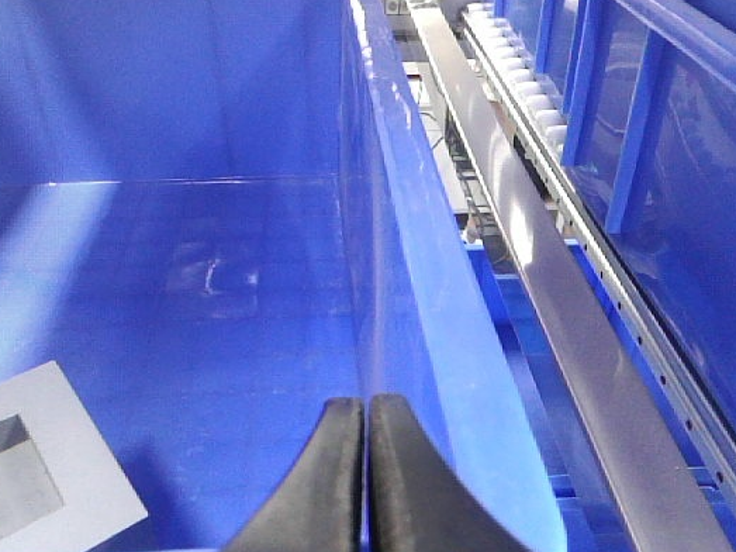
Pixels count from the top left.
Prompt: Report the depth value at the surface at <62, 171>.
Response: about 55.5 cm

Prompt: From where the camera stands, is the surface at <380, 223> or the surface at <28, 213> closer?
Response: the surface at <380, 223>

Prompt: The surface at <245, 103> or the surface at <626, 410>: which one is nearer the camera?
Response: the surface at <626, 410>

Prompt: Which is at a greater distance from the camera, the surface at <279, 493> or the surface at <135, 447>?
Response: the surface at <135, 447>

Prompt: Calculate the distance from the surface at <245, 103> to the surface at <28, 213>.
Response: about 18.3 cm

